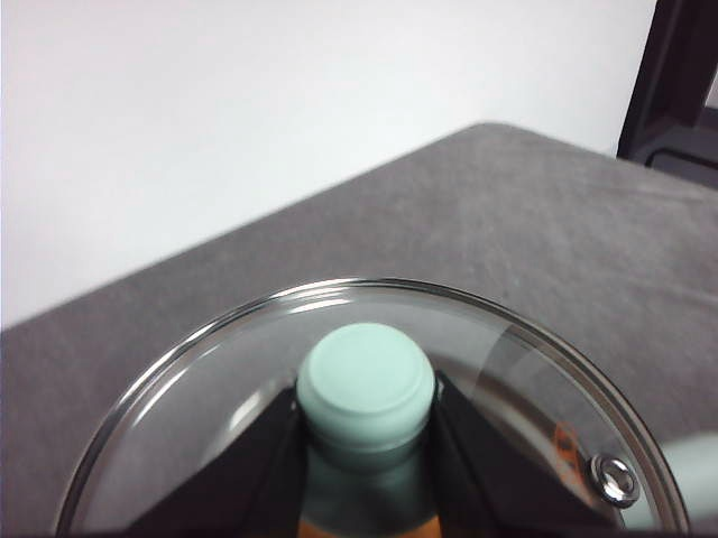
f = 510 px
(1) How far is the lid @ (534, 387) to the round mint-green knob @ (365, 383)?
Options: 8.1 centimetres | 4.0 centimetres
Solution: 8.1 centimetres
(2) Estimate the round mint-green knob's real width, not how big it looks in the image.
Options: 2.8 centimetres | 5.2 centimetres
Solution: 2.8 centimetres
